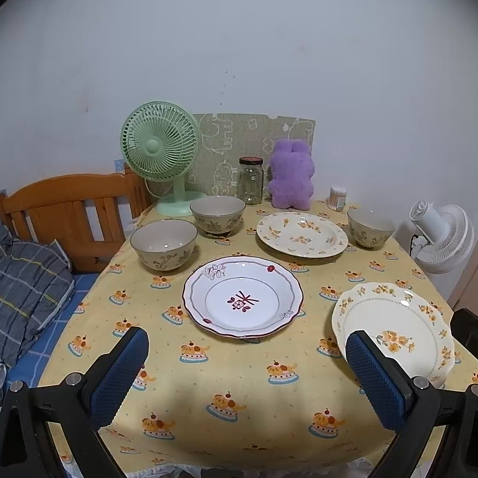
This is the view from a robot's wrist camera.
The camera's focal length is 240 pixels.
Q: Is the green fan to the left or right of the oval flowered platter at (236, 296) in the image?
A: left
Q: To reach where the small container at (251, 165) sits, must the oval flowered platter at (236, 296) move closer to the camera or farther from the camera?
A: farther
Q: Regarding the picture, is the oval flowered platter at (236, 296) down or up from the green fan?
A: down
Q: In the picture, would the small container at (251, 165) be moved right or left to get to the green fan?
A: left
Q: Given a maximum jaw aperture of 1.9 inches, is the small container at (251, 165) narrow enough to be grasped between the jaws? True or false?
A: False
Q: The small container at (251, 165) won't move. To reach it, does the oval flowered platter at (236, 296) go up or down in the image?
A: up
